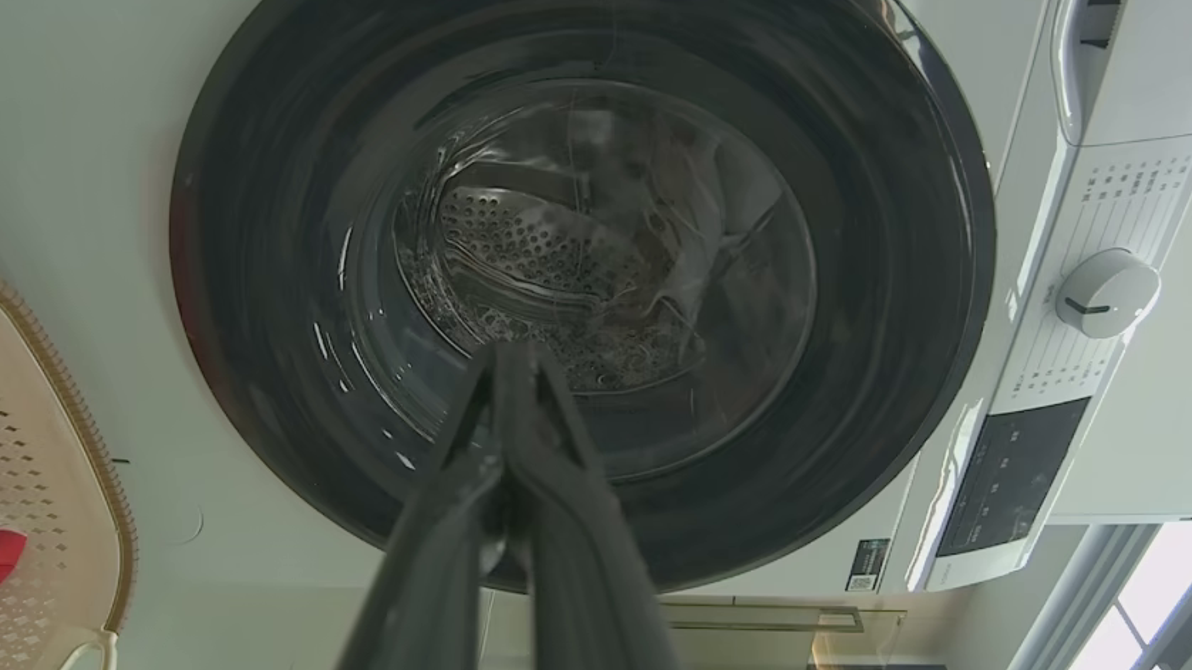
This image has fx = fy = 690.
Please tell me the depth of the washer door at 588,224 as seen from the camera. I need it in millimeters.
466 mm, roughly.
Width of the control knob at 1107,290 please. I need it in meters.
roughly 0.052 m
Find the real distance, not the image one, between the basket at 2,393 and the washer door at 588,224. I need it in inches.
Approximately 15.7 in.
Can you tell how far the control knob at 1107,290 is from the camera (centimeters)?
I'd estimate 41.9 cm.
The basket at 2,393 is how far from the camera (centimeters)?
Roughly 43.9 cm.
